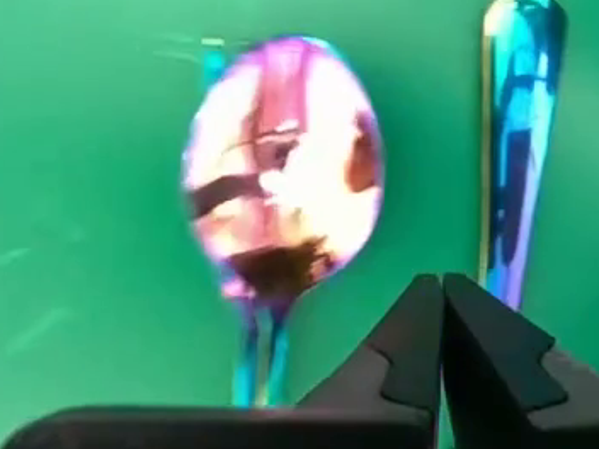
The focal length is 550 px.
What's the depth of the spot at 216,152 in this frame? 121 millimetres
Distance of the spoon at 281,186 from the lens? 123 millimetres
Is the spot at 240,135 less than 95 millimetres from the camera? No
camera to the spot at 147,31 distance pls 136 millimetres
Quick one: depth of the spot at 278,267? 131 millimetres
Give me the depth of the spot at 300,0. 131 millimetres
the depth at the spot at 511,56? 128 millimetres
